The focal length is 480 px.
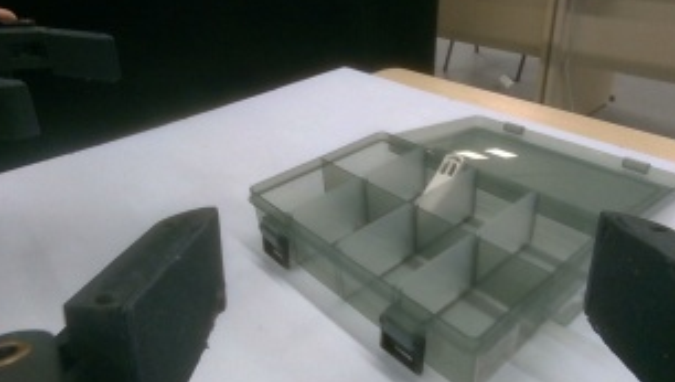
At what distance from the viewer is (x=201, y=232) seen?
0.253ft

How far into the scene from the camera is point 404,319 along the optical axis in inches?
9.01

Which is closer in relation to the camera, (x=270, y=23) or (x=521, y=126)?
(x=521, y=126)

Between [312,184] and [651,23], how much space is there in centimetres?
153.0

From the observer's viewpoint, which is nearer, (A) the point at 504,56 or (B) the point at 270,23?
(B) the point at 270,23

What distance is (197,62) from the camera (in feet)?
2.749

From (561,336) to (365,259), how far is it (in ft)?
0.385

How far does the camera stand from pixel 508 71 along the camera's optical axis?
2649 millimetres

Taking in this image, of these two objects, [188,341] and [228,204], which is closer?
[188,341]

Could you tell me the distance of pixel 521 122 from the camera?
48.6cm

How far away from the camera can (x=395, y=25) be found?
1.167m

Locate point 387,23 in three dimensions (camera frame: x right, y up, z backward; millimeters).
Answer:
(119, 399, -1144)

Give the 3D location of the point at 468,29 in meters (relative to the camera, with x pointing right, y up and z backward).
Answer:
(0.540, 0.660, -1.953)

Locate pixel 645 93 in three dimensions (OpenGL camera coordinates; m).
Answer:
(1.457, 0.460, -2.198)

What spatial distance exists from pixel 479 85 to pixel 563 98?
74.5 cm

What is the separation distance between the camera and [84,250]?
14.26 inches

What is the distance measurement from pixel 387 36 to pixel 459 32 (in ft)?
3.183

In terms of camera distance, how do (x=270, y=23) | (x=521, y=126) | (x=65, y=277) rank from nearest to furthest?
(x=65, y=277) < (x=521, y=126) < (x=270, y=23)

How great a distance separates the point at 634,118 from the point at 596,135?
5.929 ft

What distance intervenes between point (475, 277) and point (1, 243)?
35.4cm

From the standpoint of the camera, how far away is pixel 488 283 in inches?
10.83

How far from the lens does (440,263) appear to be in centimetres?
25.5

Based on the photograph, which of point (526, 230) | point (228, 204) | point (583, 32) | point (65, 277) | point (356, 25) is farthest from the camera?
point (583, 32)
